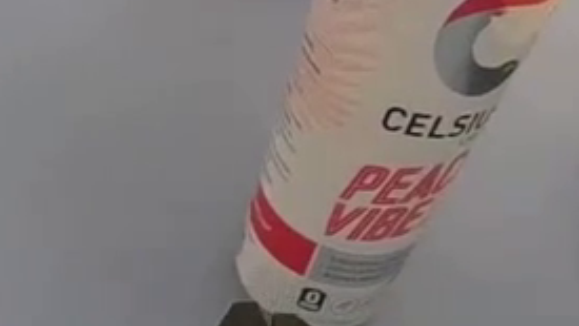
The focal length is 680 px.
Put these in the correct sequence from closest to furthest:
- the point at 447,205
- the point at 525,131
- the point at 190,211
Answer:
the point at 190,211, the point at 447,205, the point at 525,131

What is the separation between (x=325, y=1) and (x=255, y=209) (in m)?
0.080

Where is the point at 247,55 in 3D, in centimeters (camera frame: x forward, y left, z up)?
(35.6, 2.3, 5.4)

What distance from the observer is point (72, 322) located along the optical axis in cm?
21.8

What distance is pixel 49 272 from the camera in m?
0.231

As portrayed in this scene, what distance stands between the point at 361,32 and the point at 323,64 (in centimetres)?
1.6

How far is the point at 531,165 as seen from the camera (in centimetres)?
34.5

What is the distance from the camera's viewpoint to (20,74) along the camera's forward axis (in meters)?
0.304

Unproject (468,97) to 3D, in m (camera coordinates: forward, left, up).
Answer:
(0.167, -0.041, 0.015)

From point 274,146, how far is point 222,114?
4.44 inches

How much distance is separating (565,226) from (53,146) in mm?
226

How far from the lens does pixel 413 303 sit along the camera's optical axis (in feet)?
0.859

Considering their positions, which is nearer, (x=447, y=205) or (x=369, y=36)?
(x=369, y=36)

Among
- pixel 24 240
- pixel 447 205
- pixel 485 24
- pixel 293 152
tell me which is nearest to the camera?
pixel 485 24

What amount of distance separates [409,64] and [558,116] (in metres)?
0.250

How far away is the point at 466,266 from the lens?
28.3cm

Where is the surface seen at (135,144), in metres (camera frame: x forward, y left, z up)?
(0.288, 0.066, 0.008)

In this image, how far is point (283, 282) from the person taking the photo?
0.222 metres

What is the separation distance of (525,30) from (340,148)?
5.1cm

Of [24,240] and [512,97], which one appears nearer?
[24,240]

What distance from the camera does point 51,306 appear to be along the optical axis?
22.1cm

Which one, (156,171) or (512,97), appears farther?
(512,97)

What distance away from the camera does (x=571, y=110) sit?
391 mm
